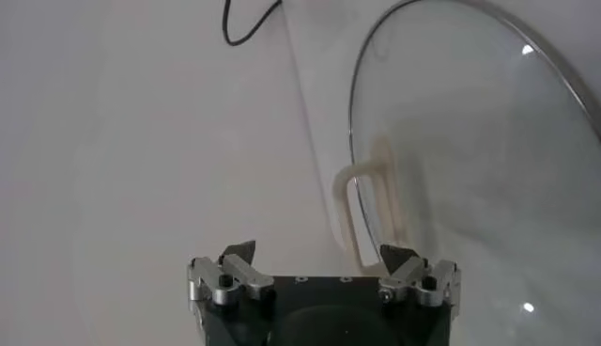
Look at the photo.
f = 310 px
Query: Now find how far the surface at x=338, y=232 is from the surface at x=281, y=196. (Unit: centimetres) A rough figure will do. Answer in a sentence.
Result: The distance of the surface at x=281, y=196 from the surface at x=338, y=232 is about 13cm.
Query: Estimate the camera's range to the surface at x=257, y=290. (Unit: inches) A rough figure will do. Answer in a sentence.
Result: Relative to the camera, the surface at x=257, y=290 sits at a depth of 6in.
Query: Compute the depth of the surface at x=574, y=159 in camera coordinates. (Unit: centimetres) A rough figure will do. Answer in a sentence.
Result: From where the picture was taken, the surface at x=574, y=159 is about 14cm away.
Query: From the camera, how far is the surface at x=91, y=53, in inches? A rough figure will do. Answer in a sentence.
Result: In camera coordinates, the surface at x=91, y=53 has a depth of 20in.
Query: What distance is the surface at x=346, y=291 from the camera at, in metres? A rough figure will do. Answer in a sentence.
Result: The surface at x=346, y=291 is at a depth of 0.16m.
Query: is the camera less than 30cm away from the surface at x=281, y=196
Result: no
